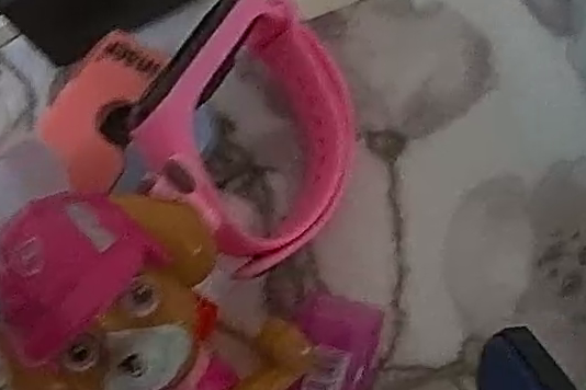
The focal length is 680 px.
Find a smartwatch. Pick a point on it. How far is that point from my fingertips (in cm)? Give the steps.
Where the fingertips would meet: pixel (212, 320), depth ~ 12.9 cm
Smartwatch: pixel (263, 27), depth ~ 16.7 cm
Forward = object depth - fingertip depth = 16.7 - 12.9 = 3.8 cm
Right of the fingertips ~ 1.3 cm
Down from the fingertips ~ -6.3 cm
Distance = sqrt(forward**2 + right**2 + down**2) = sqrt(3.8**2 + 1.3**2 + (-6.3)**2) = 7.5 cm
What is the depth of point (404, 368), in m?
0.148
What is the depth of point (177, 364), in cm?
11.7
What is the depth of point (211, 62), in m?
0.145
